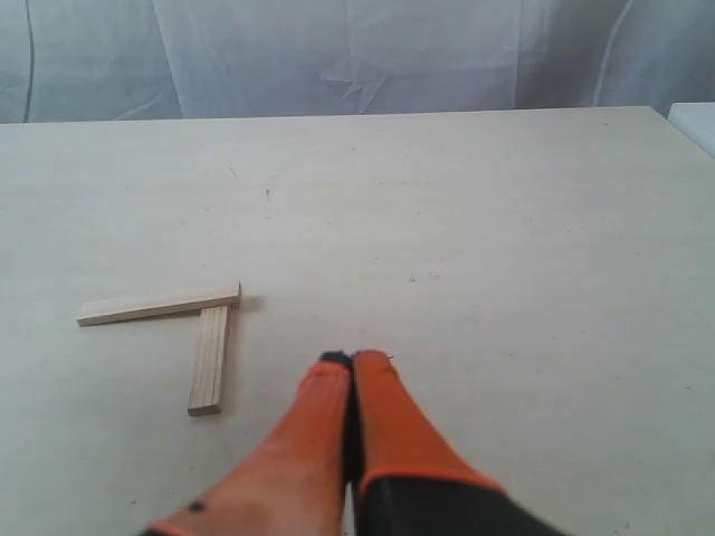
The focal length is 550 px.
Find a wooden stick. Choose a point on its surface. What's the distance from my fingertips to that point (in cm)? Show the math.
Where the fingertips would meet: pixel (353, 392), depth ≈ 12.0 cm
Wooden stick: pixel (105, 312), depth ≈ 39.0 cm
Ahead = object depth - fingertip depth = 39.0 - 12.0 = 27.0 cm
Right of the fingertips ≈ -17.6 cm
Down from the fingertips ≈ 1.5 cm
Total distance = sqrt(ahead^2 + right^2 + down^2) = sqrt(27.0^2 + (-17.6)^2 + 1.5^2) = 32.3 cm
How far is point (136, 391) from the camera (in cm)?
33.9
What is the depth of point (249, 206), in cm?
51.0
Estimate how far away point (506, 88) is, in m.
0.774
